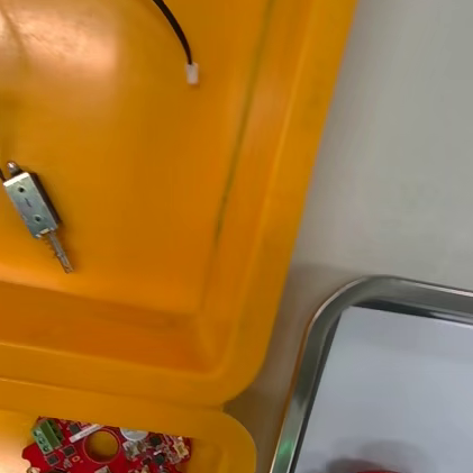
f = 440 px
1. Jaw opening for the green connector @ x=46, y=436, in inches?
About 0.5 inches.
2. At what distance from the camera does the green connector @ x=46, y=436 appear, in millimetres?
Looks like 247 millimetres.
